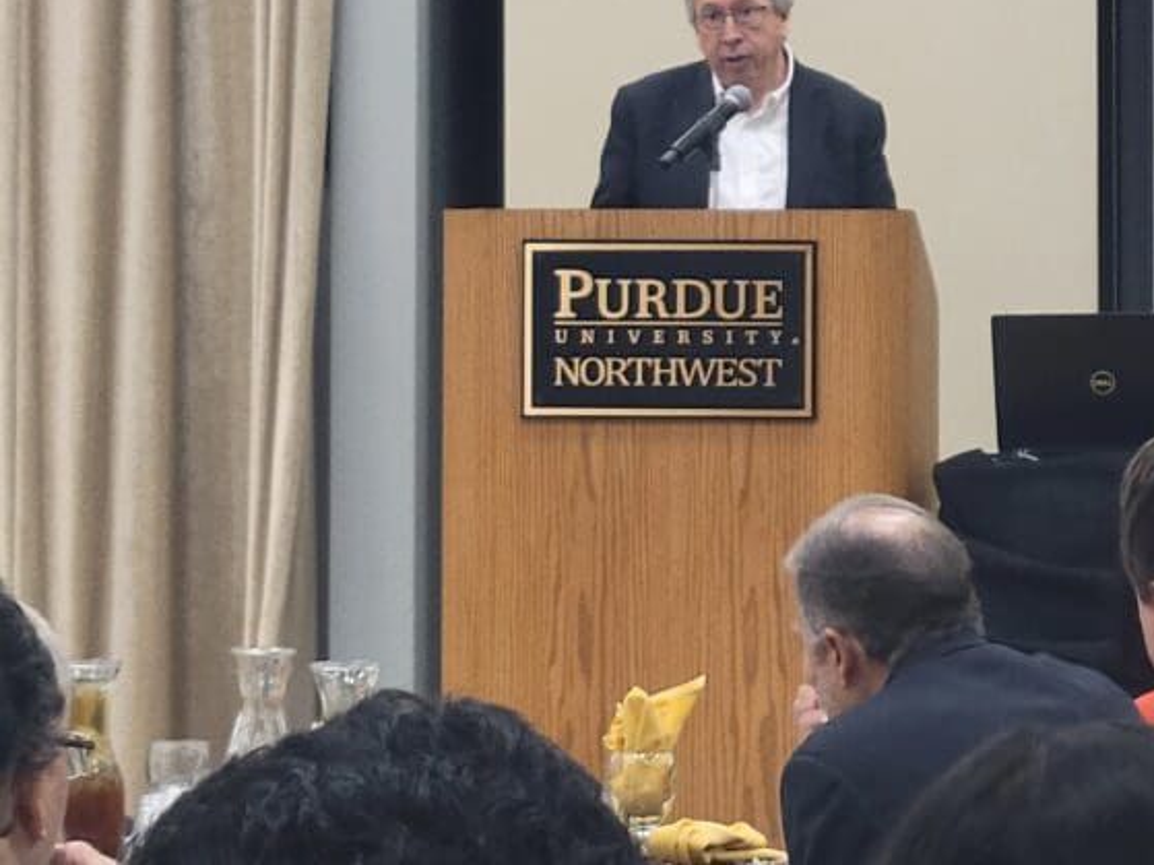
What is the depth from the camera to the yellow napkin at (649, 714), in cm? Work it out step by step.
Edge pixels: (605, 748), (706, 678)
Real size across the view ≈ 14.1 cm
Size in the image = √((706 - 605)² + (748 - 678)²) = 123 px
Focal length ≈ 5510 px
Depth = focal length · real size / size in the image = 5510 · 14.1 / 123 = 631.6 cm
